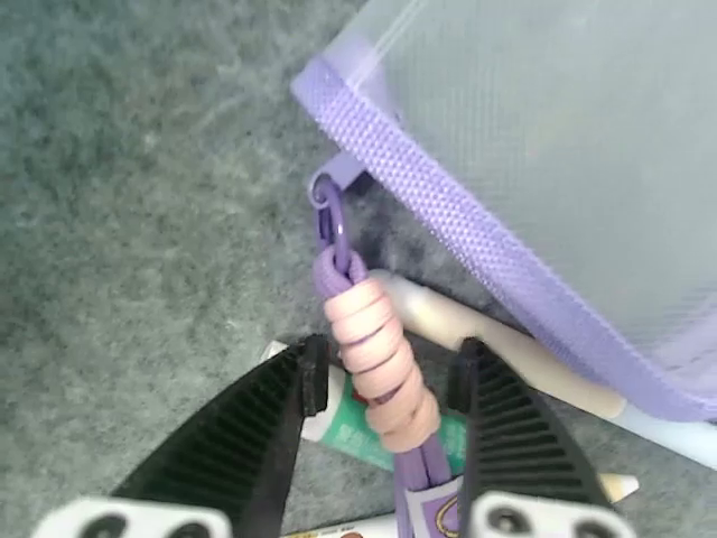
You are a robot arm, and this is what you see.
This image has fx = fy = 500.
Q1. From where the camera stands, is the point at (326, 466) or the point at (430, 19) closer?
a) the point at (430, 19)
b) the point at (326, 466)
A1. a

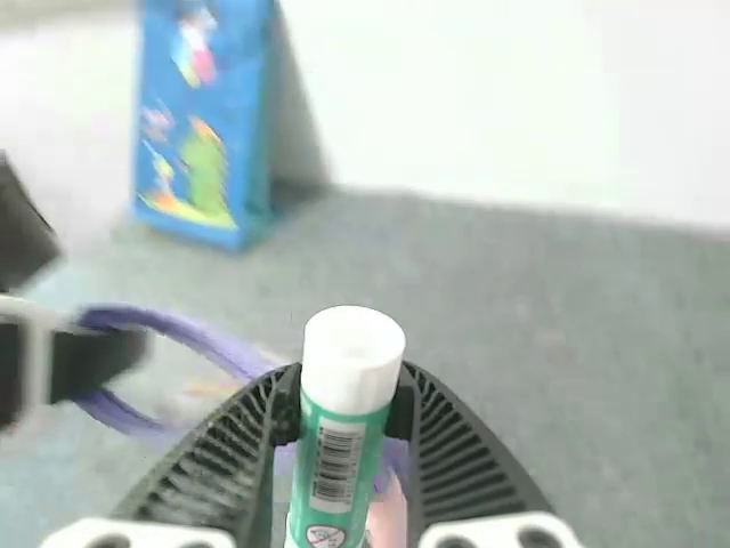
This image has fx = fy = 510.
Q2. From where the camera stands, is the point at (538, 317) or the point at (29, 363) closer?
a) the point at (538, 317)
b) the point at (29, 363)
A2. b

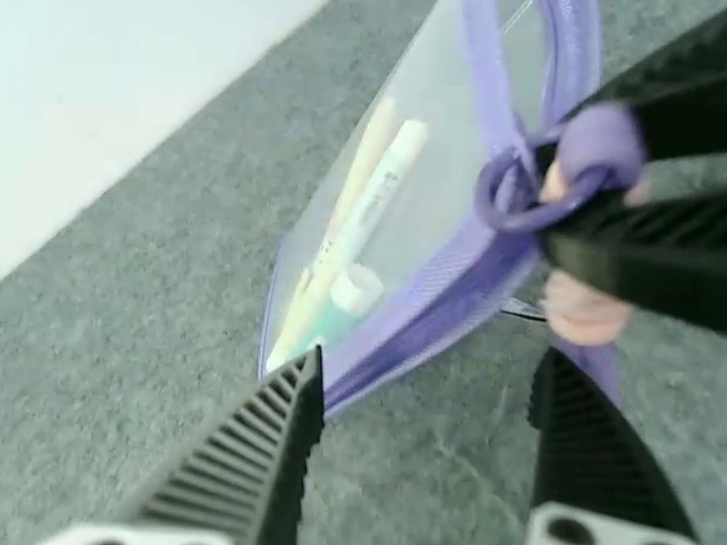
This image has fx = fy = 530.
Q3. From where the camera stands, is the point at (44, 10) or the point at (30, 276) closer?
a) the point at (44, 10)
b) the point at (30, 276)
A3. a

